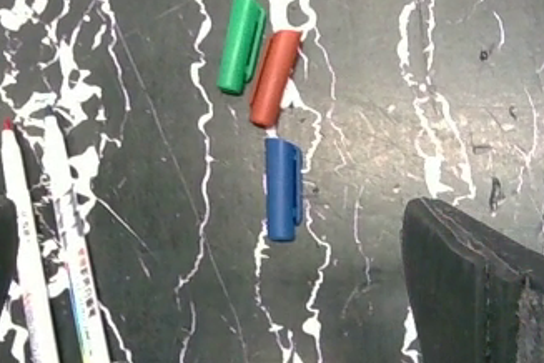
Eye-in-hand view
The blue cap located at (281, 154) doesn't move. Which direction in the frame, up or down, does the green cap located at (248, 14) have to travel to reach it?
down

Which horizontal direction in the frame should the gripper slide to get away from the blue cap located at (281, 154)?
left

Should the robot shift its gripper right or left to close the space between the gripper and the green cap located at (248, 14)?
right

